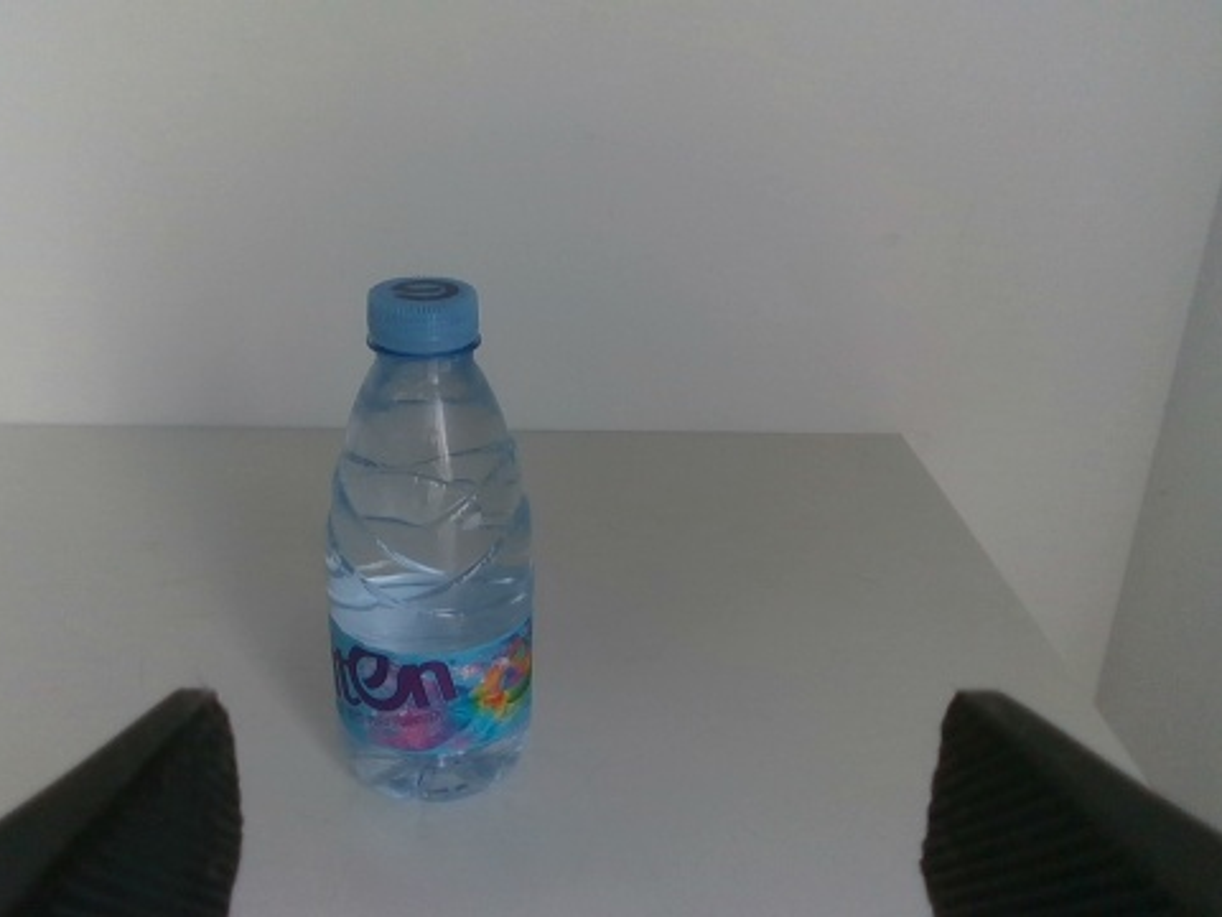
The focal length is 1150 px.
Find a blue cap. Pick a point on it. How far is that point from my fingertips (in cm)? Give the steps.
Where the fingertips would meet: pixel (593, 763), depth ≈ 11.9 cm
Blue cap: pixel (418, 306), depth ≈ 32.0 cm
Ahead = object depth - fingertip depth = 32.0 - 11.9 = 20.1 cm
Right of the fingertips ≈ -3.7 cm
Down from the fingertips ≈ -7.3 cm
Distance = √(ahead² + right² + down²) = √(20.1² + (-3.7)² + (-7.3)²) = 21.7 cm
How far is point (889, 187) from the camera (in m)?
0.60
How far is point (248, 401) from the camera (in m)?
0.66
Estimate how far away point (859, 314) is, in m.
0.64
